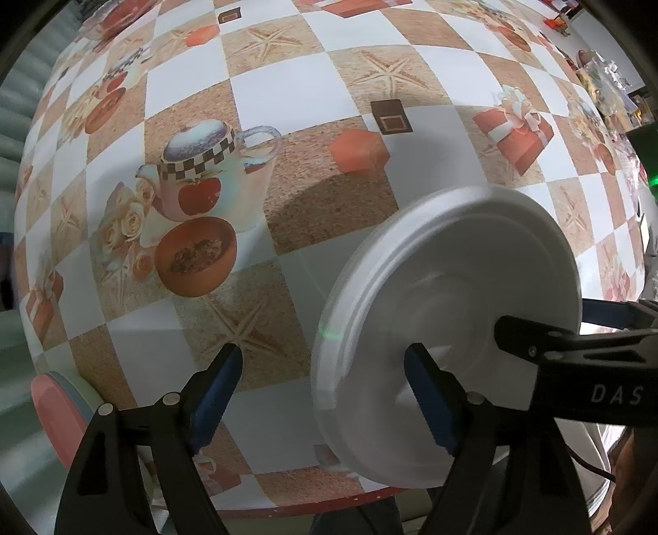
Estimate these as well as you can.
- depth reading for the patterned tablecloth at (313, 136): 132 millimeters
